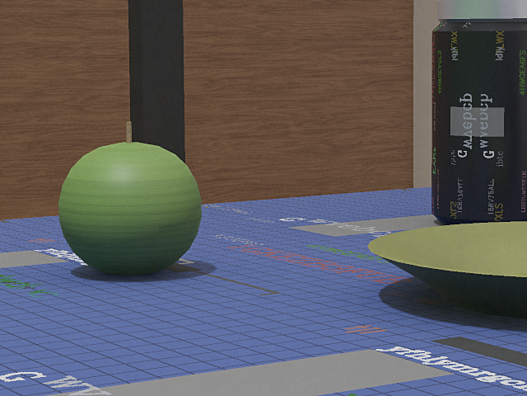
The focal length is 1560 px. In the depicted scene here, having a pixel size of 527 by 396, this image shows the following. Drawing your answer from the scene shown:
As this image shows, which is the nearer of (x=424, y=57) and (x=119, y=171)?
(x=119, y=171)

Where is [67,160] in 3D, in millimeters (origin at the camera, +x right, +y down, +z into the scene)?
(-544, -104, 4326)

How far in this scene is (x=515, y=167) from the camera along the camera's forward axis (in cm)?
89.0

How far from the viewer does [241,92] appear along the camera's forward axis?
184.88 inches

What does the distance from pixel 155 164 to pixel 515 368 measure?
243 mm

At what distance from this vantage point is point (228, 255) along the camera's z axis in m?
0.807

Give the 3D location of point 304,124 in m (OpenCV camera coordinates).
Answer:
(0.127, -0.230, 4.863)

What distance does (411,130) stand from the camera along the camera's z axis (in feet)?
16.936

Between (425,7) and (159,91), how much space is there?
300.6cm

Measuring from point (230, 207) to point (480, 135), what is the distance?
0.658 feet

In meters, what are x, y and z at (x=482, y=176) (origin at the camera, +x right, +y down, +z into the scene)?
(0.126, -0.012, 0.891)

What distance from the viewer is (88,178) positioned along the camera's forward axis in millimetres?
720

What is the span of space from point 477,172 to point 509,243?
0.526 ft

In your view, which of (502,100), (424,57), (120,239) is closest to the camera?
(120,239)

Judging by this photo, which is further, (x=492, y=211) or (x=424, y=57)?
(x=424, y=57)

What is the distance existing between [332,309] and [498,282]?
0.081 meters

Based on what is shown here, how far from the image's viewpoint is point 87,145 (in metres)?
4.363

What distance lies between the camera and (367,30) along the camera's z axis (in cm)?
500.2

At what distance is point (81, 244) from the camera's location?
2.376ft

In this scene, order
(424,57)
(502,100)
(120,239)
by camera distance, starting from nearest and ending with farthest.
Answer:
1. (120,239)
2. (502,100)
3. (424,57)

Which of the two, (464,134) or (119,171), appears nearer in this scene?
(119,171)

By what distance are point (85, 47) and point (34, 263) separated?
3.596 metres

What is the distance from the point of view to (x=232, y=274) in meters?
0.745
